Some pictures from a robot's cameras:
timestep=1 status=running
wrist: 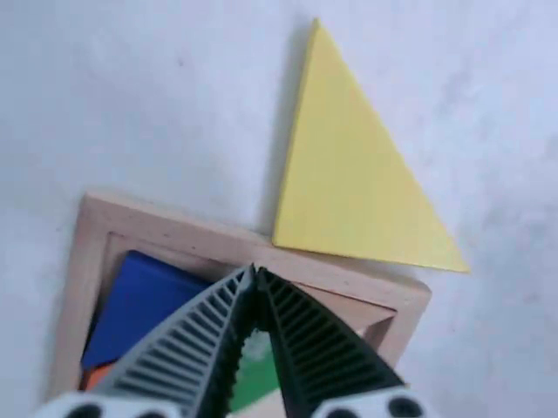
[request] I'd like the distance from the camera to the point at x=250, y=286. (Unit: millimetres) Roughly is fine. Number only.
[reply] 118
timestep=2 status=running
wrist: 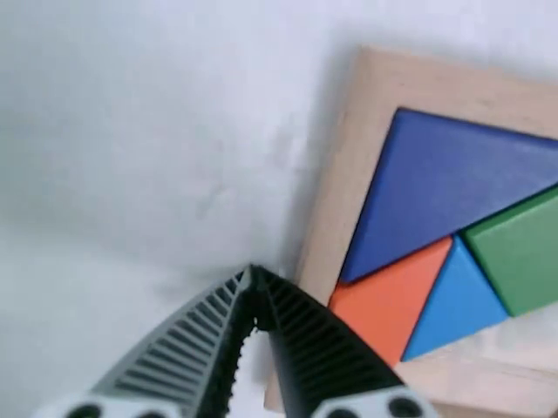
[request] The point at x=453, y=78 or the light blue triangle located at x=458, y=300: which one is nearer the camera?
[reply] point at x=453, y=78
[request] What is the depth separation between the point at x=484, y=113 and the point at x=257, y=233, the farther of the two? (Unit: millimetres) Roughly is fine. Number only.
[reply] 24
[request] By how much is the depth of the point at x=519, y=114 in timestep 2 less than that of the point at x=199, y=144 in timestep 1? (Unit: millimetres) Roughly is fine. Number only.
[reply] 27
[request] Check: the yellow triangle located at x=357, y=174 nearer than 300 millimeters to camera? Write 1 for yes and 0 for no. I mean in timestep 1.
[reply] 1
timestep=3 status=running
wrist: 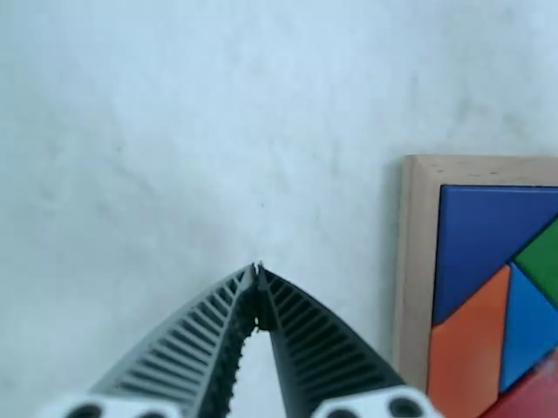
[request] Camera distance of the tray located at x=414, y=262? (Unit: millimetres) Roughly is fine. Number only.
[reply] 134
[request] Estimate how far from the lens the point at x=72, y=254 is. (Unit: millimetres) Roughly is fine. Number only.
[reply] 134
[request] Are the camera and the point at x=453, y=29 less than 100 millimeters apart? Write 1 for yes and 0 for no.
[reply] 0
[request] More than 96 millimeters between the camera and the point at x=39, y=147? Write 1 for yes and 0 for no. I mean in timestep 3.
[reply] 1
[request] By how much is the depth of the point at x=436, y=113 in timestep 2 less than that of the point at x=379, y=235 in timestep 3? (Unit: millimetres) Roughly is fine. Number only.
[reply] 43
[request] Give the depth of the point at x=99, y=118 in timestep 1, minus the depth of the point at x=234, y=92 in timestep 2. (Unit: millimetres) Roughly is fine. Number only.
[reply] 21
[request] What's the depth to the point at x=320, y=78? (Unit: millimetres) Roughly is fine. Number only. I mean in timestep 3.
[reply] 128
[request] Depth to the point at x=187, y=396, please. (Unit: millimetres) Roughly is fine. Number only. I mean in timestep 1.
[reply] 81
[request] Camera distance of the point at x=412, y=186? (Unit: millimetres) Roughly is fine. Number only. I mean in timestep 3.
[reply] 129
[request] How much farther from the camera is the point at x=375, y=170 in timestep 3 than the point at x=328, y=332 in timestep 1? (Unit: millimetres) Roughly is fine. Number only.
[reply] 34
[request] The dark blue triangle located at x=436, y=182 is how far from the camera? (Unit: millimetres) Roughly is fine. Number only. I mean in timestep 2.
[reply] 101
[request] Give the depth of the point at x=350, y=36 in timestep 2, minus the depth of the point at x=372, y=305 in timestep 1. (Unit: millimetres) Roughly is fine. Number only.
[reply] -45
